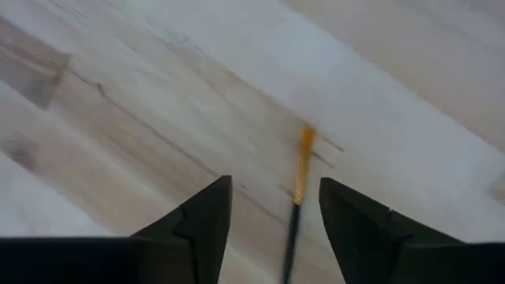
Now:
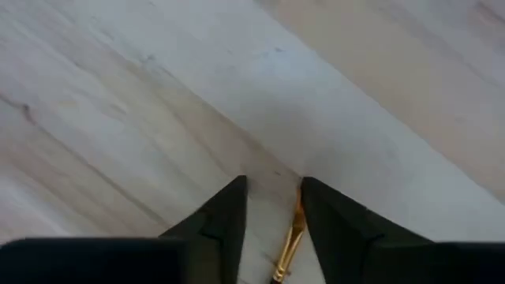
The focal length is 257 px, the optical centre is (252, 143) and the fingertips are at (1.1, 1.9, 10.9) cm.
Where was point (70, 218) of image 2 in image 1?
[151, 178]
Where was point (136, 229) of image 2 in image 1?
[198, 184]
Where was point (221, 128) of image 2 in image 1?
[245, 92]
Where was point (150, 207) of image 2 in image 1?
[204, 163]
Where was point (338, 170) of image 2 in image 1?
[343, 121]
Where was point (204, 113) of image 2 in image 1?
[230, 81]
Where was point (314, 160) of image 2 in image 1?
[323, 110]
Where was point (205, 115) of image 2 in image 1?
[231, 82]
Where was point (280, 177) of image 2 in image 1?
[294, 127]
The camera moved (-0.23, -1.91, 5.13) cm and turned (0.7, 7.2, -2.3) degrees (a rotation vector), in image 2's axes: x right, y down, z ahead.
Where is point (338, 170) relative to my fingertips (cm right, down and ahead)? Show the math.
Match in image 1: (343, 121)
Lens distortion: small
Without the rotation = (343, 121) rotated by (-0.7, -7.2, 2.3) degrees = (309, 128)
Disparity in y = 128 - 170 = -42 px
Pixels from centre = 128 - 143 = -15 px
Depth = (focal length × move down - pixels from centre × move ahead) / disparity = (257 × (-1.91) - (-15) × 5.13) / (-42) = (-490.87 - (-76.95)) / (-42) = -413.92 / (-42) = 9.9 cm
Right of the camera = (x - centre x) × depth / focal length = (338 - 252) × 9.9 / 257 = 3.3 cm
Down from the camera = (y - centre y) × depth / focal length = (170 - 143) × 9.9 / 257 = 1.0 cm
From the fingertips = (right, down, depth) - fingertips = (3.3, 1.0, 9.9) - (1.1, 1.9, 10.9) = (2.2, -0.9, -1.0) cm
Between the fingers? maybe
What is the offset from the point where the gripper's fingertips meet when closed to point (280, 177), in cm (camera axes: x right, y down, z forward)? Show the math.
Match in image 1: (294, 127)
Lens distortion: small
Without the rotation = (294, 127) rotated by (-0.7, -7.2, 2.3) degrees = (262, 131)
Disparity in y = 131 - 177 = -46 px
Pixels from centre = 131 - 143 = -12 px
Depth = (focal length × move down - pixels from centre × move ahead) / disparity = (257 × (-1.91) - (-12) × 5.13) / (-46) = (-490.87 - (-61.56)) / (-46) = -429.31 / (-46) = 9.3 cm
Right of the camera = (x - centre x) × depth / focal length = (280 - 252) × 9.3 / 257 = 1.0 cm
Down from the camera = (y - centre y) × depth / focal length = (177 - 143) × 9.3 / 257 = 1.2 cm
From the fingertips = (right, down, depth) - fingertips = (1.0, 1.2, 9.3) - (1.1, 1.9, 10.9) = (-0.1, -0.7, -1.6) cm
Between the fingers? maybe
